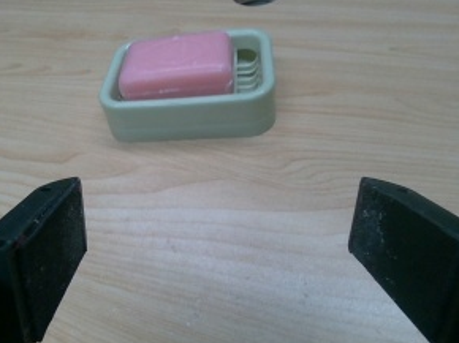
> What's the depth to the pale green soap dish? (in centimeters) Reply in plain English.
23.3 centimetres or so.
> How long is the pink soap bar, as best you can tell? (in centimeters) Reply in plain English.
Roughly 7.6 centimetres.
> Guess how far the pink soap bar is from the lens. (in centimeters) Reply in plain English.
The camera is 23.0 centimetres from the pink soap bar.
